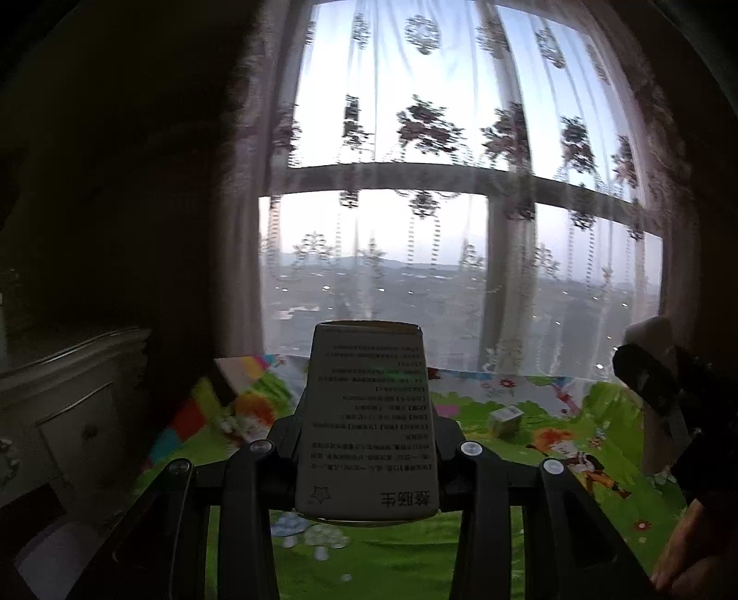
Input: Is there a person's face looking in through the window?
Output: No, there isn't.
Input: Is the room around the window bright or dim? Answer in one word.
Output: Dim
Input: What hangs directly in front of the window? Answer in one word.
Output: Curtain
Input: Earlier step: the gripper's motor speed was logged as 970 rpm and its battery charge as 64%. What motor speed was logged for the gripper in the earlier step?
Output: 970 rpm
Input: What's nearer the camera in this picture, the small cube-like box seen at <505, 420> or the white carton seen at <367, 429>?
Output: the white carton
